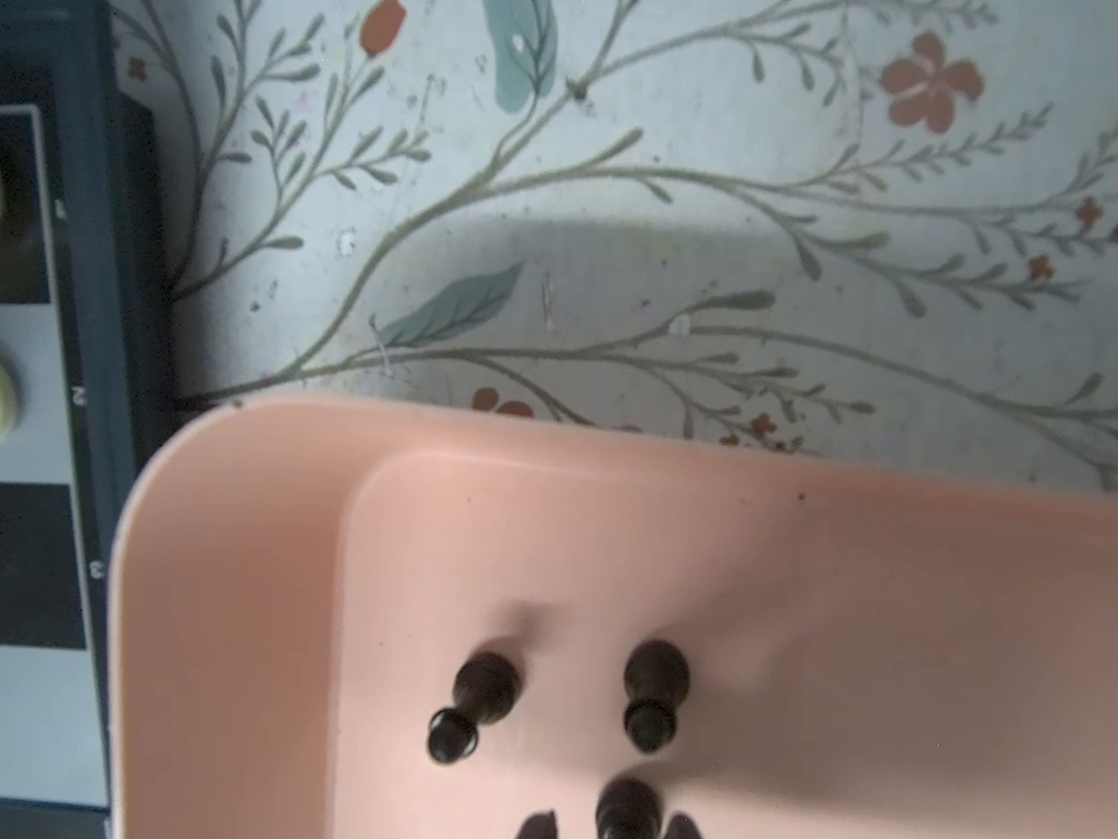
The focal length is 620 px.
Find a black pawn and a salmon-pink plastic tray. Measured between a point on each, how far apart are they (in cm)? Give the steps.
Black pawn: at (486, 686), depth ≈ 10.9 cm
Salmon-pink plastic tray: at (1090, 770), depth ≈ 10.8 cm
Offset in the image plane ≈ 10.7 cm
Depth offset = 10.9 − 10.8 = 0.1 cm
Straight-line distance = √(offset in the image plane² + depth offset²) = √(10.7² + 0.1²) = 10.7 cm
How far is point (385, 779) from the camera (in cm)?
12.3
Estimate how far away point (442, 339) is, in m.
0.11
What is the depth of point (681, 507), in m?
0.11
